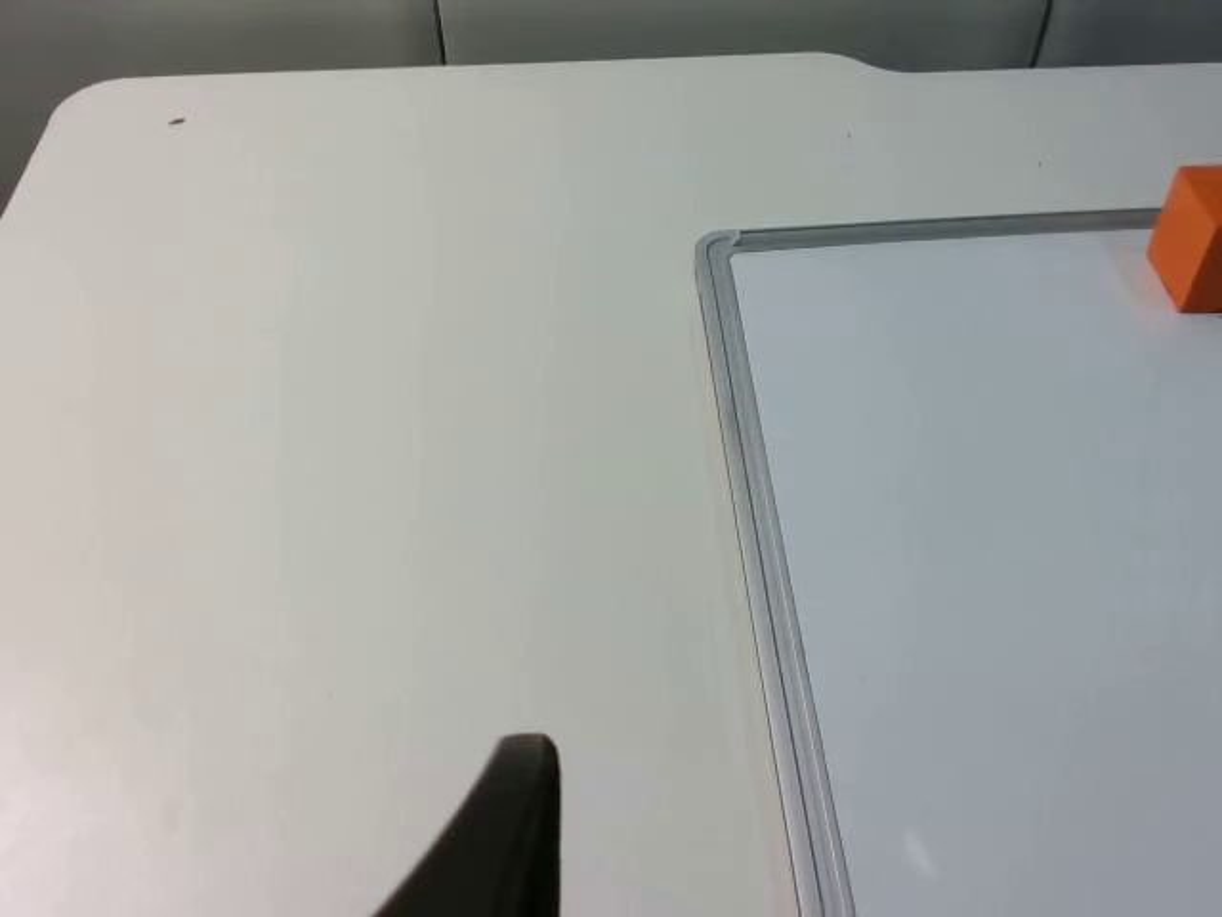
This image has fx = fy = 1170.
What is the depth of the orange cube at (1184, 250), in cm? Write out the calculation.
Real size ~ 6.7 cm
Edges: (1184, 167), (1184, 312)
Size in pixels = 312 - 167 = 145 px
Distance = focal length * real size / size in pixels = 1170 * 6.7 / 145 = 54.1 cm
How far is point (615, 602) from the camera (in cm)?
45.7
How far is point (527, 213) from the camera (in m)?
0.63
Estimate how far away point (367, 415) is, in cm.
52.6
